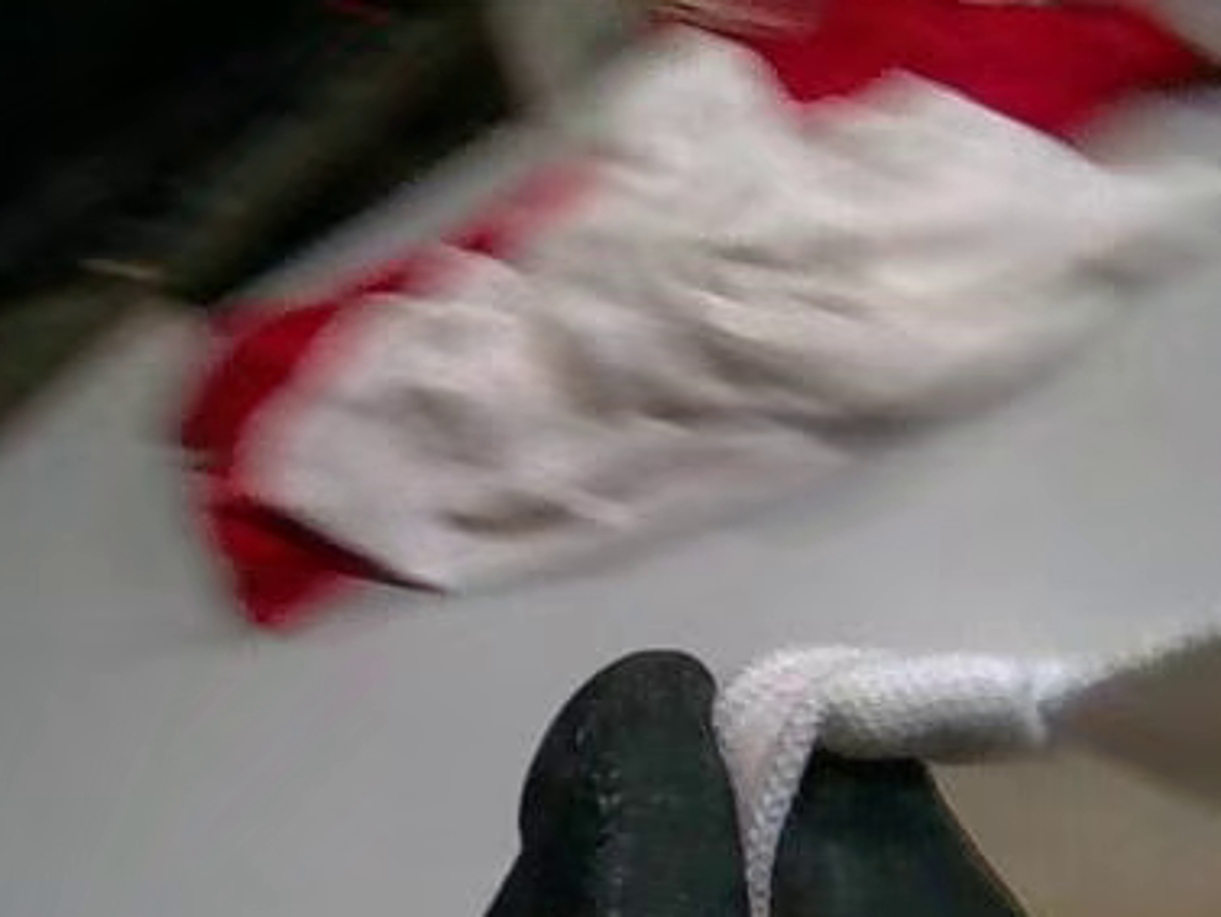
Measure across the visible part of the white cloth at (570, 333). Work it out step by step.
True span ≈ 30.3 cm
Endpoints: (261, 468), (1033, 133)
Span in the image = sqrt((1033 - 261)^2 + (468 - 133)^2) = 842 px
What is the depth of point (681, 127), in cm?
48.1
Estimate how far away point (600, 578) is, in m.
0.410
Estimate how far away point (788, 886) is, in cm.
6.8
